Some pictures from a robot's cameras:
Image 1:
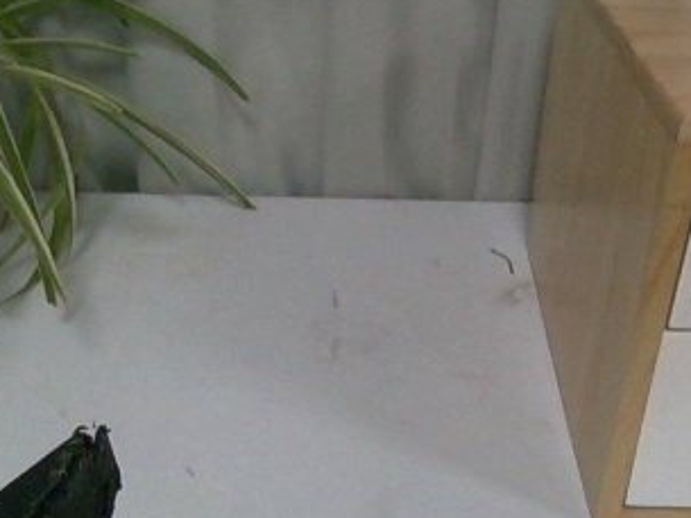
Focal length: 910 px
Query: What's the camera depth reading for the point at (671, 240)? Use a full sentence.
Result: The estimated depth of the point at (671, 240) from the camera is 339 millimeters.
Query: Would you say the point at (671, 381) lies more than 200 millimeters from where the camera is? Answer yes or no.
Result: yes
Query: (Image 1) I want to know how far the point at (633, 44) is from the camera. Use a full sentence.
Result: Along the camera's viewing axis, the point at (633, 44) is 389 millimeters out.
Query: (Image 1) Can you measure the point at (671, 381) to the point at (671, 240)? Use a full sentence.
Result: The estimated distance from the point at (671, 240) to the point at (671, 381) is 70 millimeters.
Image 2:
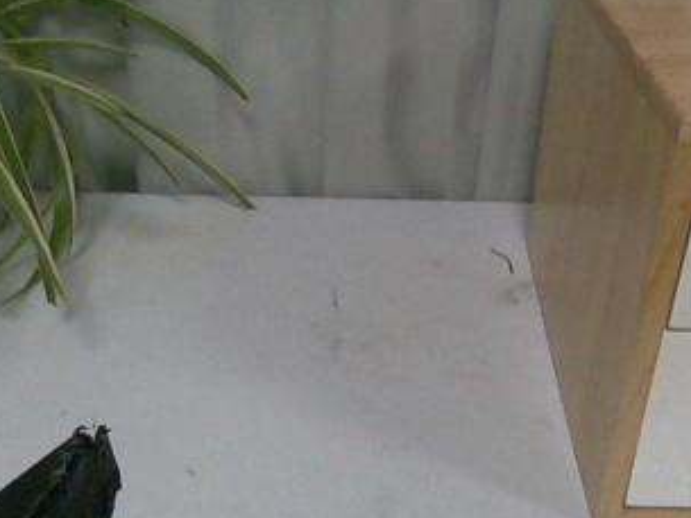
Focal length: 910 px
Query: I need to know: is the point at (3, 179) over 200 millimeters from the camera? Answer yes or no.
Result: yes
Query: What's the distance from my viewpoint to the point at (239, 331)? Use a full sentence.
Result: The distance between the lens and the point at (239, 331) is 568 millimeters.
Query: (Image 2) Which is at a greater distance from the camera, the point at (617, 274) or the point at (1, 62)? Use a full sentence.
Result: Of the point at (617, 274) and the point at (1, 62), the one with the larger depth is the point at (1, 62).
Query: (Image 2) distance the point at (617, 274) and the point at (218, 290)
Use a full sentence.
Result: The straight-line distance between the point at (617, 274) and the point at (218, 290) is 292 millimeters.
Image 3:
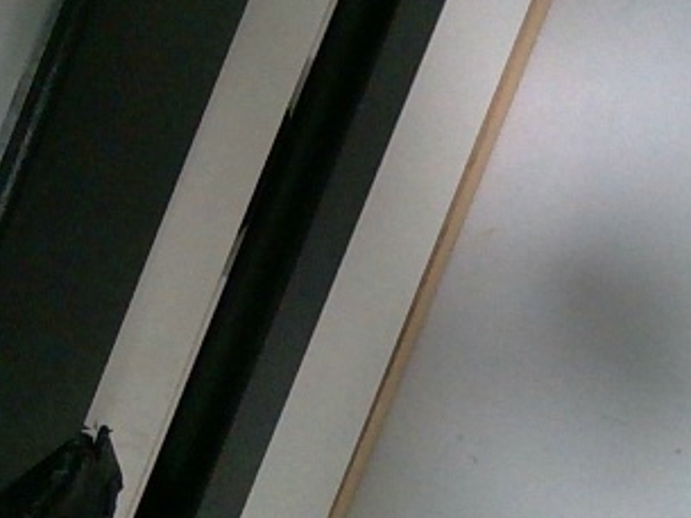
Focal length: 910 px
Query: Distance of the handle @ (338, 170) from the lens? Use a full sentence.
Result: From the viewpoint of this photo, the handle @ (338, 170) is 110 millimeters away.
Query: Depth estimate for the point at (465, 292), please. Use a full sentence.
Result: Measured from the camera, the point at (465, 292) is 272 millimeters away.
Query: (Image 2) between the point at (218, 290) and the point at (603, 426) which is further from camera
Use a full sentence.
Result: Of the point at (218, 290) and the point at (603, 426), the one with the larger depth is the point at (218, 290).
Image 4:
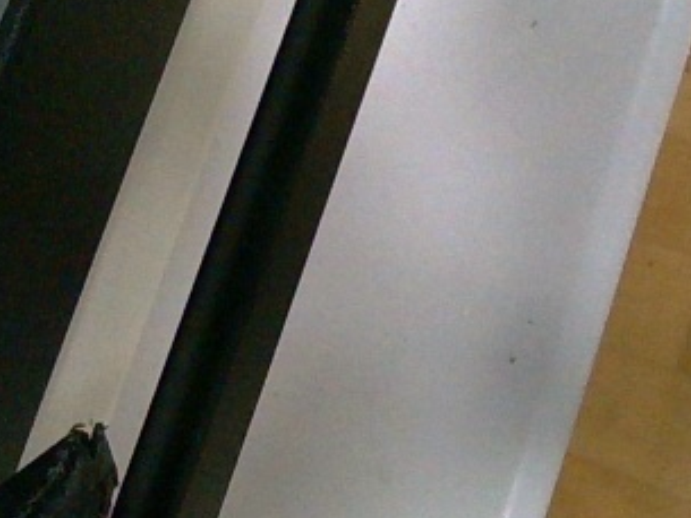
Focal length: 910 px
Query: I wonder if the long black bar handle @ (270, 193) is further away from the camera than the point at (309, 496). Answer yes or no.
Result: no
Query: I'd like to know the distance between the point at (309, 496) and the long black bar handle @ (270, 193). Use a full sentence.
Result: The segment joining the point at (309, 496) and the long black bar handle @ (270, 193) has a length of 189 millimeters.
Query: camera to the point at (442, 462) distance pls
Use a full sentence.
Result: From where the picture was taken, the point at (442, 462) is about 259 millimeters away.
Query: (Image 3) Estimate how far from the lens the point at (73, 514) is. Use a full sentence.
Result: Measured from the camera, the point at (73, 514) is 90 millimeters away.
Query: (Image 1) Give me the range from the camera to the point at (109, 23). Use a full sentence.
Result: The range from the camera to the point at (109, 23) is 636 millimeters.
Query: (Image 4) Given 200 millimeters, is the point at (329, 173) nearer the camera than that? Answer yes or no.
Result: yes
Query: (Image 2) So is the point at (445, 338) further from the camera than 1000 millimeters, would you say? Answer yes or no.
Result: no
